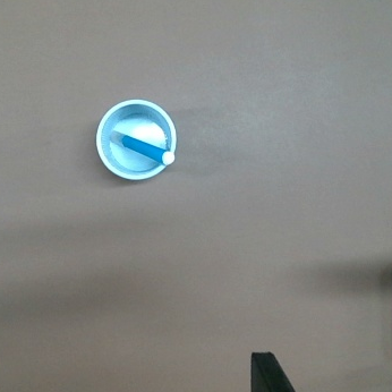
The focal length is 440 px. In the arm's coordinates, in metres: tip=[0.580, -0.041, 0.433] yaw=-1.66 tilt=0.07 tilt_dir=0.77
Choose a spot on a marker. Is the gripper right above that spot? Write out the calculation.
Marker: pixel (143, 149)
Where the gripper would land: (157, 224)
Offset right in the picture: about -0.013 m
Offset up in the picture: about 0.099 m
Picture right, in the arm's axes = (cos(yaw), sin(yaw)) = (cos(-1.66), sin(-1.66)) = (-0.089, -0.996)
Picture up, in the arm's axes = (-sin(yaw), cos(yaw)) = (0.996, -0.089)
Move = offset right * picture right + offset up * picture up = -0.013 * (-0.089, -0.996) + 0.099 * (0.996, -0.089) = (0.100, 0.004) m
Target = tip + move = (0.580, -0.041) + (0.100, 0.004) = (0.680, -0.037) m
Length of the move = sqrt(0.100^2 + 0.004^2) = 0.100 m
Lined up (within 0.02 m)? 0.100 >= 0.02, so no
